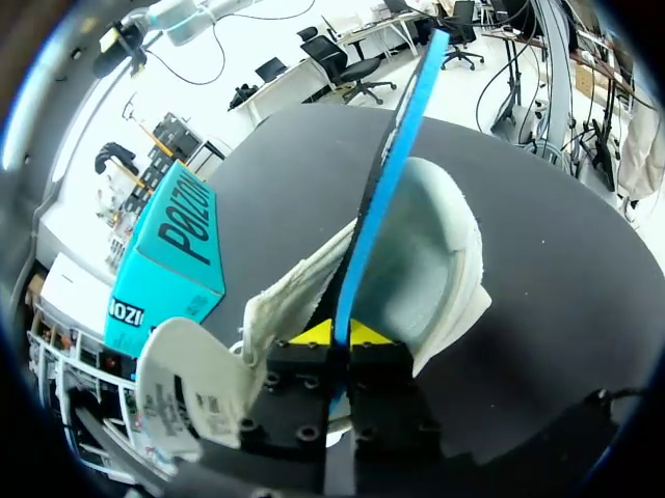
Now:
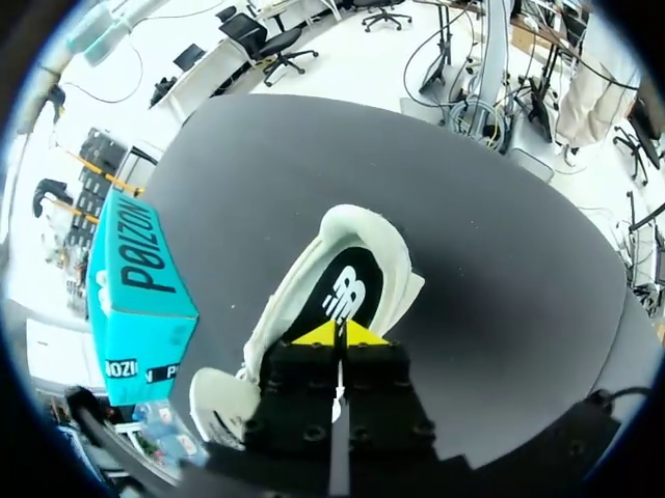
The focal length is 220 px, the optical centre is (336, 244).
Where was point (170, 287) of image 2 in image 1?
[206, 259]
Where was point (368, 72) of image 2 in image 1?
[443, 109]
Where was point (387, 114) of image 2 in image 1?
[459, 129]
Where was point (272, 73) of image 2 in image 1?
[351, 99]
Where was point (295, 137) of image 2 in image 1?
[367, 141]
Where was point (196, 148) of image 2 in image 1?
[268, 145]
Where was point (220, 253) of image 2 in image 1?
[267, 238]
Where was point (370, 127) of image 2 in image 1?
[442, 138]
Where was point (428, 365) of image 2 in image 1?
[467, 404]
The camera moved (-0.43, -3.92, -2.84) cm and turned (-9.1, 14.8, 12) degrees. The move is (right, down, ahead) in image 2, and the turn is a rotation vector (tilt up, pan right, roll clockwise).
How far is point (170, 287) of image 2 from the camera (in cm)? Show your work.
In image 1: (206, 259)
Lens distortion: too large to triangulate
Depth ≈ 28.1 cm
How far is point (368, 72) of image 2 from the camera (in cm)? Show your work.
In image 1: (443, 109)
Lens distortion: too large to triangulate
Depth ≈ 136.0 cm
